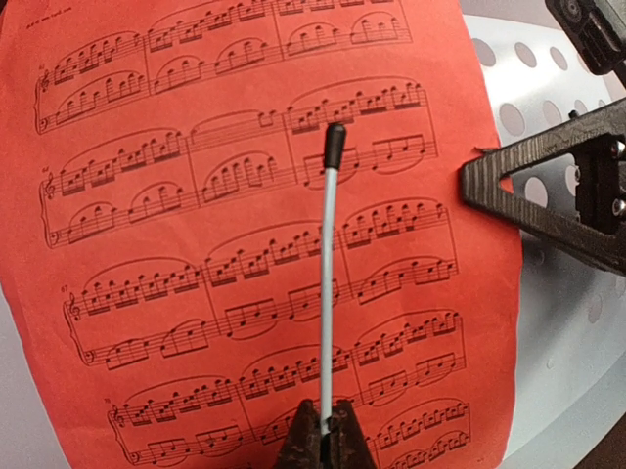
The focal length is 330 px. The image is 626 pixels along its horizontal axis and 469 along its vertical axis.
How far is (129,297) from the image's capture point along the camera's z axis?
10.8 centimetres

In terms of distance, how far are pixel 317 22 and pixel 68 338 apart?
166 mm

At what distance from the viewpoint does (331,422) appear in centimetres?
7.8

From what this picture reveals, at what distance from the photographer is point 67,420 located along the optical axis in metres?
0.099

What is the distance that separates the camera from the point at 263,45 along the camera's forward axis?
0.374ft

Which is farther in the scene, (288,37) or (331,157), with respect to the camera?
(288,37)

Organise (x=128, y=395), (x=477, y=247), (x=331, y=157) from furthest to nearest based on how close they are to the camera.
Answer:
(x=477, y=247), (x=128, y=395), (x=331, y=157)

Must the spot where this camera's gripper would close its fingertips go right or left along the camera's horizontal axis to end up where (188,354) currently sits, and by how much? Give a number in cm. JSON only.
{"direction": "left", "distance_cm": 5.1}

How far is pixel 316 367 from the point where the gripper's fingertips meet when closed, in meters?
0.028

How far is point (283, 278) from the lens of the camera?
118 millimetres

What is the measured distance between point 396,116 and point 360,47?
35mm

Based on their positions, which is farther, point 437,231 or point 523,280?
point 523,280

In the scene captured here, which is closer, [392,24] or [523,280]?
[392,24]

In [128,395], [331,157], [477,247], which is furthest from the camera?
[477,247]

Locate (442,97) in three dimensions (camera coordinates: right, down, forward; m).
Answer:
(0.052, -0.063, 0.125)

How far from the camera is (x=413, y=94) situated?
0.123 metres

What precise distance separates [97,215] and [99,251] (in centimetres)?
1.4

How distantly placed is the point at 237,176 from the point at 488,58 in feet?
0.524

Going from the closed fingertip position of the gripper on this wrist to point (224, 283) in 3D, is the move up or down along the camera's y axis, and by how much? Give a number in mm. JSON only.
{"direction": "up", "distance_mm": 39}

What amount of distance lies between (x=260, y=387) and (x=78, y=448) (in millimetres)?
94

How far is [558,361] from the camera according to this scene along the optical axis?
160 millimetres

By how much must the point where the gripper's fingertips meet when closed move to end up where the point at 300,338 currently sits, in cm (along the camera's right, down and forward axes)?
(-0.9, -1.8, 2.6)

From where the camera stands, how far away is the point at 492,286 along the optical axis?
0.132 m

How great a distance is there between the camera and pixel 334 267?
0.390 feet

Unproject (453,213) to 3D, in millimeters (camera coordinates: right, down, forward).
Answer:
(54, -13, 127)

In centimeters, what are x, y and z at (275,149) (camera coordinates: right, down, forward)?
(-1.7, -3.5, 11.6)

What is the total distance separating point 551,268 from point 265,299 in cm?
15.3
